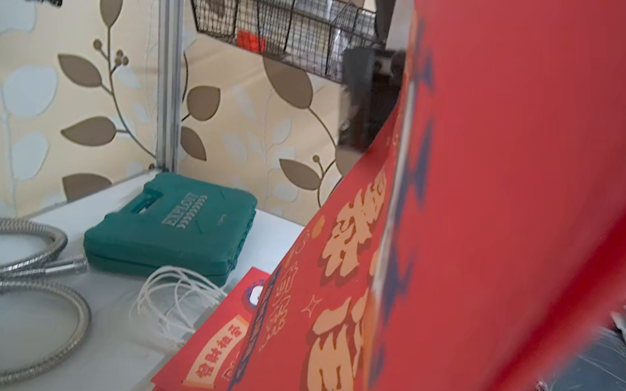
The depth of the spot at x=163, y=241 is 52 centimeters.
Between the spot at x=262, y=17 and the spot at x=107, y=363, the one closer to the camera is the spot at x=107, y=363.
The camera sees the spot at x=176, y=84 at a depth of 83 centimeters.
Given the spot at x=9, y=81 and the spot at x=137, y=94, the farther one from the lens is the spot at x=137, y=94.
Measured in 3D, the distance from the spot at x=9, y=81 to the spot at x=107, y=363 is 41 centimeters.
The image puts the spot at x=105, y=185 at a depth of 76 centimeters.
